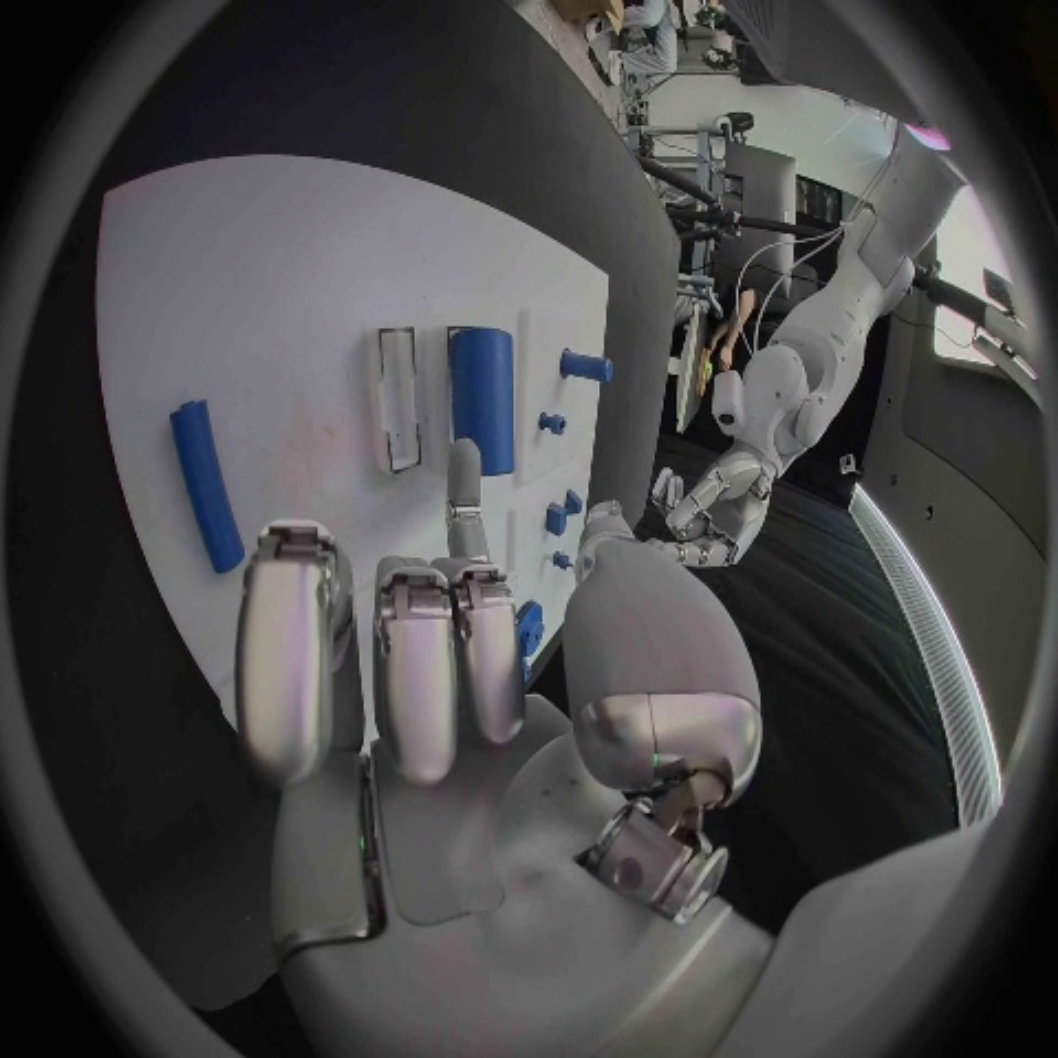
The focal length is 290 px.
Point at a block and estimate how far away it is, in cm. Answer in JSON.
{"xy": [483, 395], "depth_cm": 13.9}
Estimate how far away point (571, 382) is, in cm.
25.9
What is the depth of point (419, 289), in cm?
12.7
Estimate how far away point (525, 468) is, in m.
0.238
